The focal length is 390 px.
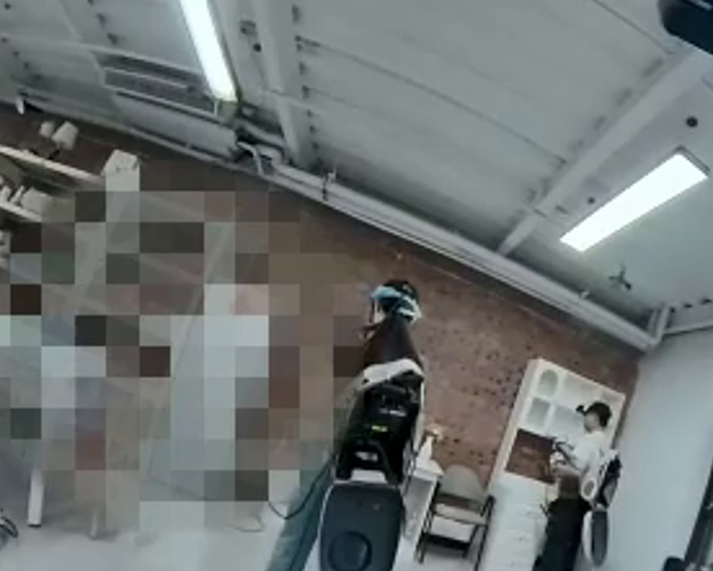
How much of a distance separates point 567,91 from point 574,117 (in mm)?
171

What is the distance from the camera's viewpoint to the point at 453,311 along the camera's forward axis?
340.7 centimetres

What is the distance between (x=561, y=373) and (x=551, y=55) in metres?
2.447

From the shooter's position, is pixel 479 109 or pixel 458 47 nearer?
pixel 458 47

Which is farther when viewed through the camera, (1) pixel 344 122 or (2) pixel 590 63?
(1) pixel 344 122

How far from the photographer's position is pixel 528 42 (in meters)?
1.702

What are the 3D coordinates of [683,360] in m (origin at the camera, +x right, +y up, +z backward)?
(2.908, -0.542, -2.659)

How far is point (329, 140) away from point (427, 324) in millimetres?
1710

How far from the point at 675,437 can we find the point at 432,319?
2440 mm

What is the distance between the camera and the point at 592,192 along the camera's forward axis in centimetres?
229.4

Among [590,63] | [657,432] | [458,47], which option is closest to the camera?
[590,63]

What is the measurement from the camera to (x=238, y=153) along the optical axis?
3653 mm

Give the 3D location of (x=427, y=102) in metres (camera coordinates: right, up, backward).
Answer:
(0.362, 1.143, -2.458)

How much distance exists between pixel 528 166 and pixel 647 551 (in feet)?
10.696

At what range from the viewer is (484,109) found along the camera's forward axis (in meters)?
2.252

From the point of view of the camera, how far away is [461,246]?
3.188 meters

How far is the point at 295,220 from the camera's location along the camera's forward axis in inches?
143.82

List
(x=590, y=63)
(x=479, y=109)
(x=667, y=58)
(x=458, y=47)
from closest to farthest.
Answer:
1. (x=667, y=58)
2. (x=590, y=63)
3. (x=458, y=47)
4. (x=479, y=109)

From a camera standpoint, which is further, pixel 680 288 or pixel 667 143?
pixel 680 288

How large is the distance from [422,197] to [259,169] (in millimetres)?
1378

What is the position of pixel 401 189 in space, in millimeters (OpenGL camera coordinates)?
(363, 842, -3597)

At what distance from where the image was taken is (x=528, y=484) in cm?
285.0

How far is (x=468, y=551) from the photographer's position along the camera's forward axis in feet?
8.726
